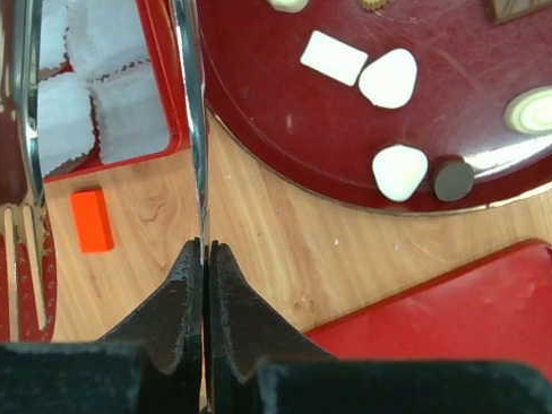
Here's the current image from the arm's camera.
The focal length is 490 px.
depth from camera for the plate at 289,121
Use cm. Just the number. 33.5
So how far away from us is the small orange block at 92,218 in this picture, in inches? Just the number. 14.7
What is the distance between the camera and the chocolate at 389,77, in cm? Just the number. 29.8
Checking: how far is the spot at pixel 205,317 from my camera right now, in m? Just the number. 0.091
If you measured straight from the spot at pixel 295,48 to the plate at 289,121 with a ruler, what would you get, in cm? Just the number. 4.8
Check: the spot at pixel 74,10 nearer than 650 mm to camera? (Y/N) Y
